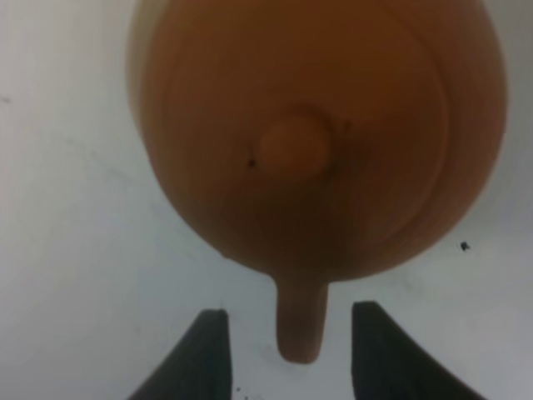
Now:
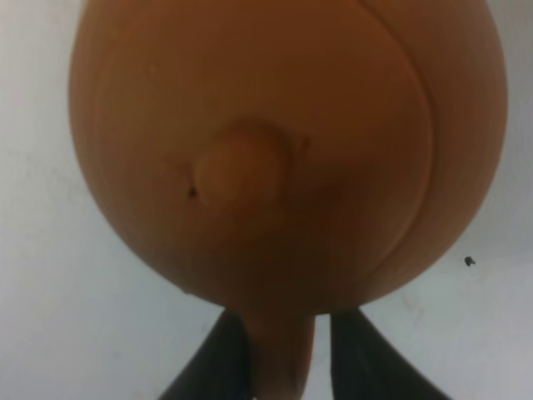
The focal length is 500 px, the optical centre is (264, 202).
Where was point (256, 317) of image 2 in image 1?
[282, 275]
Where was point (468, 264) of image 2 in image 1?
[464, 249]
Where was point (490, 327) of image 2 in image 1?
[481, 308]
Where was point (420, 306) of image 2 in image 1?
[418, 286]
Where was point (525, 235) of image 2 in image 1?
[516, 224]
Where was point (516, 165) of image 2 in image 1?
[512, 159]
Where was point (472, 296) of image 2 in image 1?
[466, 278]
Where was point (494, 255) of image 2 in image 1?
[487, 241]
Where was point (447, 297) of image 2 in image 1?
[443, 278]
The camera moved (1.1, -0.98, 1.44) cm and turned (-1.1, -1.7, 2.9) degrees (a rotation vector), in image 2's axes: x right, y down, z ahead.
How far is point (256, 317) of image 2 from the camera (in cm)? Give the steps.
In image 1: (282, 275)
Lens distortion: small
Without the rotation = (282, 275) rotated by (1.1, 1.7, -2.9) degrees = (300, 264)
Disparity in y = 264 - 317 = -53 px
Pixels from centre = 264 - 202 = 62 px
Depth = (focal length * move down - pixels from centre * move ahead) / disparity = (500 * (-0.98) - 62 * 1.44) / (-53) = (-490 - 89.28) / (-53) = -579.28 / (-53) = 10.9 cm
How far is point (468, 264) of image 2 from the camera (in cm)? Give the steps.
In image 1: (464, 249)
Lens distortion: small
Without the rotation = (464, 249) rotated by (1.1, 1.7, -2.9) degrees = (483, 229)
Disparity in y = 229 - 264 = -35 px
Pixels from centre = 229 - 202 = 27 px
Depth = (focal length * move down - pixels from centre * move ahead) / disparity = (500 * (-0.98) - 27 * 1.44) / (-35) = (-490 - 38.88) / (-35) = -528.88 / (-35) = 15.1 cm
